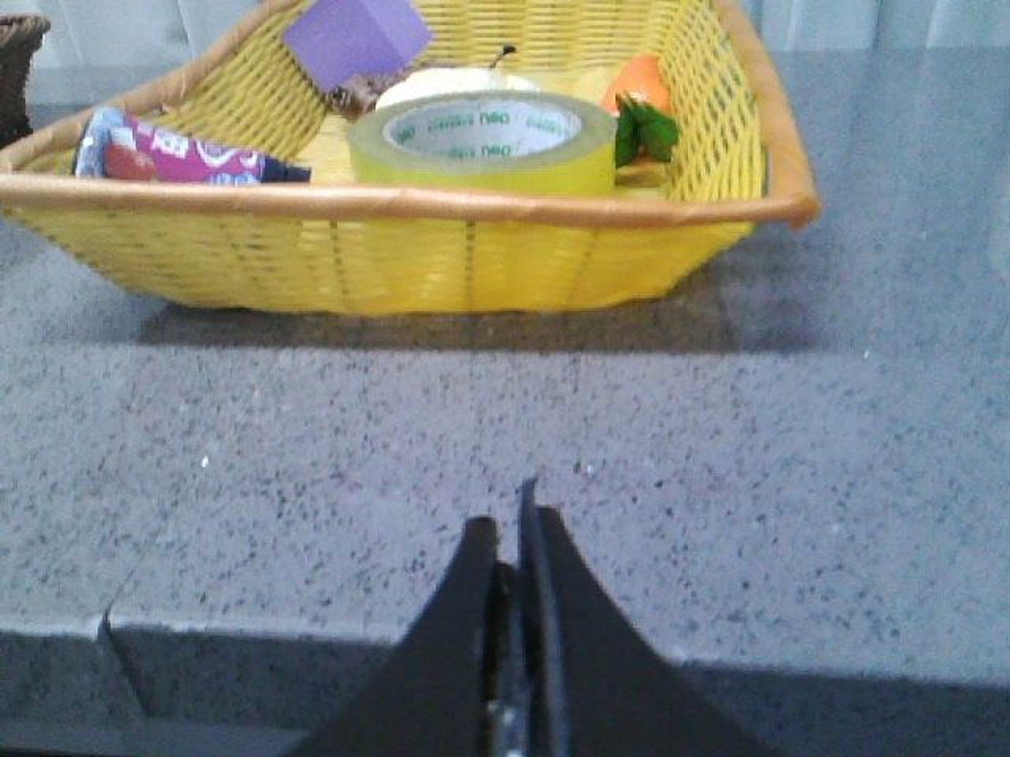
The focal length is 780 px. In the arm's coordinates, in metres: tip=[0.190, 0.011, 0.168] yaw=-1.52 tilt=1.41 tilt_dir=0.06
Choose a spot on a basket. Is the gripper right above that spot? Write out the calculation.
Basket: at (396, 253)
Going straight down, the gripper lands: below the image
Gap right in the image: about -0.040 m
Gap up in the image: about 0.165 m
Image right, in the arm's axes = (cos(yaw), sin(yaw)) = (cos(-1.52), sin(-1.52)) = (0.051, -0.999)
Image up, in the arm's axes = (-sin(yaw), cos(yaw)) = (0.999, 0.051)
Move = gap right * image right + gap up * image up = -0.040 * (0.051, -0.999) + 0.165 * (0.999, 0.051) = (0.163, 0.048) m
New position = tip + move = (0.190, 0.011) + (0.163, 0.048) = (0.353, 0.059) m
Distance to move = sqrt(0.163^2 + 0.048^2) = 0.170 m
Lined up (within 0.02 m)? 0.170 >= 0.02, so no
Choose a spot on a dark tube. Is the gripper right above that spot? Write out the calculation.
Dark tube: at (174, 158)
Going straight down, the gripper lands: below the image
Gap right in the image: about -0.123 m
Gap up in the image: about 0.203 m
Image right, in the arm's axes = (cos(yaw), sin(yaw)) = (cos(-1.52), sin(-1.52)) = (0.051, -0.999)
Image up, in the arm's axes = (-sin(yaw), cos(yaw)) = (0.999, 0.051)
Move = gap right * image right + gap up * image up = -0.123 * (0.051, -0.999) + 0.203 * (0.999, 0.051) = (0.197, 0.133) m
New position = tip + move = (0.190, 0.011) + (0.197, 0.133) = (0.387, 0.144) m
Distance to move = sqrt(0.197^2 + 0.133^2) = 0.238 m
Lined up (within 0.02 m)? 0.238 >= 0.02, so no
